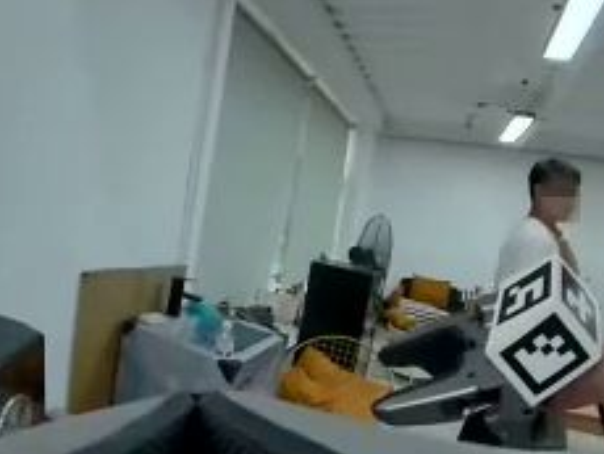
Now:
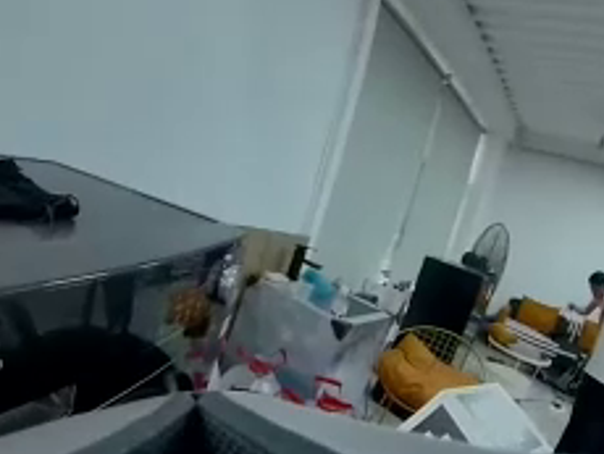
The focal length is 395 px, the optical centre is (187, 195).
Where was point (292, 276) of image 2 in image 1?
[173, 313]
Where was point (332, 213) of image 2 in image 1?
[207, 235]
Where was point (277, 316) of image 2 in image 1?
[159, 365]
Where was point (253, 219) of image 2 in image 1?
[120, 260]
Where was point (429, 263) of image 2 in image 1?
[316, 268]
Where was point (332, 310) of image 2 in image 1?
[217, 350]
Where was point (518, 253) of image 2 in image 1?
[401, 238]
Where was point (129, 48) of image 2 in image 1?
out of view
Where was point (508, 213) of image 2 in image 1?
[385, 202]
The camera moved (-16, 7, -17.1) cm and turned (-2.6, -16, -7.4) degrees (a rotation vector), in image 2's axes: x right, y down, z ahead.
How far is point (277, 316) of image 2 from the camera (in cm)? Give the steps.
Same point in image 1: (159, 365)
Lens distortion: too large to triangulate
Depth by eye ≈ 161.1 cm
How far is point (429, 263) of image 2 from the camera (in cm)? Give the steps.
Same point in image 1: (316, 268)
Lens distortion: too large to triangulate
Depth by eye ≈ 232.4 cm
